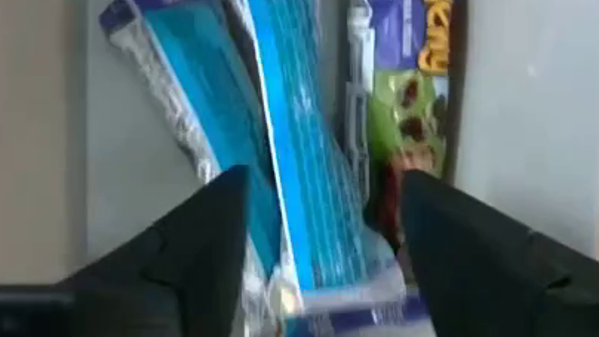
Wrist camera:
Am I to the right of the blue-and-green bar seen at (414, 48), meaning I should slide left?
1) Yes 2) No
2) No
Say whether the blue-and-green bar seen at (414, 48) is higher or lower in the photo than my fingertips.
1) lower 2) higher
2) higher
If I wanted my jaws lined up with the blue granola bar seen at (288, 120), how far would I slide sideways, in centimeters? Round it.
Left: 1 centimeter.
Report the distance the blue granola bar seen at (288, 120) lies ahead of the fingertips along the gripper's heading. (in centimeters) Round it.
2 centimeters.
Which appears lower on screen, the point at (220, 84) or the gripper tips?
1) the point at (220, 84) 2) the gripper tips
2) the gripper tips
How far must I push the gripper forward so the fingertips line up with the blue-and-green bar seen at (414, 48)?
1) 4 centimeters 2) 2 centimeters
1) 4 centimeters
